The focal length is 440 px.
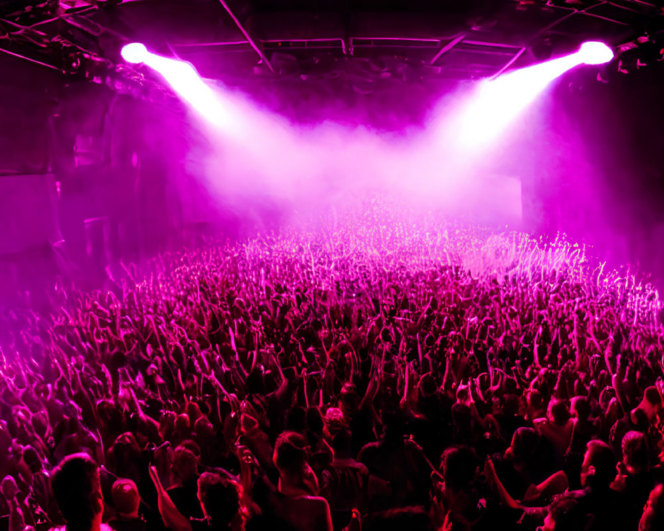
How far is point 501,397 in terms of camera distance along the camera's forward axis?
96.9 inches

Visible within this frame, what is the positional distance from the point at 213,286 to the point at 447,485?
4706mm

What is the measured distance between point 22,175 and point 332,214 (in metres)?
5.20

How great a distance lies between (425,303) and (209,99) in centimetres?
594

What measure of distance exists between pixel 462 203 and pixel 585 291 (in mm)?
3238

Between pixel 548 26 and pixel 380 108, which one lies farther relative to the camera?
pixel 380 108

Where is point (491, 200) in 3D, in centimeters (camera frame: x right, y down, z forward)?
(299, -123, 829)

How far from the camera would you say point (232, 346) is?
10.8 ft

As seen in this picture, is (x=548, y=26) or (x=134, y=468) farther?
(x=548, y=26)

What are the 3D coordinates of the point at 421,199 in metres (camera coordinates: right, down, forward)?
(1.75, -1.29, 8.65)

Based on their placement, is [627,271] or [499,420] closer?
[499,420]

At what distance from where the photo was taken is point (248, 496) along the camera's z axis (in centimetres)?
184

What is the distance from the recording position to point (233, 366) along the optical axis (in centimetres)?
311

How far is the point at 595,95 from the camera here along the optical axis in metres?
6.38

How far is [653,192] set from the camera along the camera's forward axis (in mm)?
5648

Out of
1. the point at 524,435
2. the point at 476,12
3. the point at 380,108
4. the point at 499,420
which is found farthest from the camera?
the point at 380,108

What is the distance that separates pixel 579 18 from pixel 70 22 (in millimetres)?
5101

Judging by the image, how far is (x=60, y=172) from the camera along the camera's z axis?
577 cm

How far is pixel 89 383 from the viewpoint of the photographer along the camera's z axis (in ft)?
9.14

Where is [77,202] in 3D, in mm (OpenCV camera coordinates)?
(-3516, -876, 6094)

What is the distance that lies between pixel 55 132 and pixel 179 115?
3.16 metres

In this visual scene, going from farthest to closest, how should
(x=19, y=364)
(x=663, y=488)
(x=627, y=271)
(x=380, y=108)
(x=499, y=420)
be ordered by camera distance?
(x=380, y=108)
(x=627, y=271)
(x=19, y=364)
(x=499, y=420)
(x=663, y=488)

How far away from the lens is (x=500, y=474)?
77.0 inches
